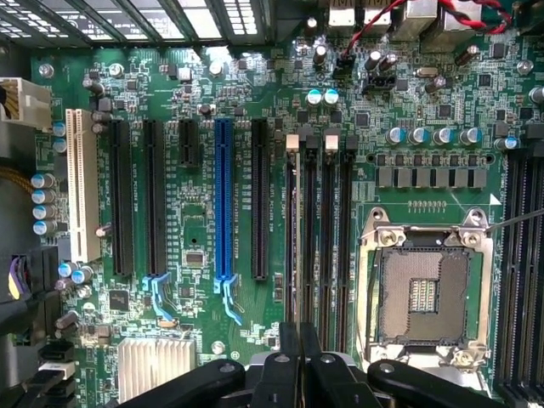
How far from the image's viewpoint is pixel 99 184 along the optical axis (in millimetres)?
197

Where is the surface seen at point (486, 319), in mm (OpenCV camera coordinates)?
(126, 65, 194)

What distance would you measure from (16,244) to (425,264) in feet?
0.778

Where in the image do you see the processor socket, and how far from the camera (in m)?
[422,292], 0.195 m

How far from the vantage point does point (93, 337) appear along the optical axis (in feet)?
0.679

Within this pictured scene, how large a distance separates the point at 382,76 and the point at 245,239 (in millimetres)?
118

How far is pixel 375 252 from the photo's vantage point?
0.194 m

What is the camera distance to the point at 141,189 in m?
0.198

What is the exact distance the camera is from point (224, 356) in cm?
20.4

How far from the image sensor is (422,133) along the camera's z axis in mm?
181

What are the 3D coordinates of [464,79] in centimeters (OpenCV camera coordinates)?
(10.8, -7.2, 18.5)

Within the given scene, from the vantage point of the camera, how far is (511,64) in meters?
0.183

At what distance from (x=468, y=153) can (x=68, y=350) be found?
0.265 meters

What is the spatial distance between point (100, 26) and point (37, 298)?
150mm

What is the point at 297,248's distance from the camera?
0.192m
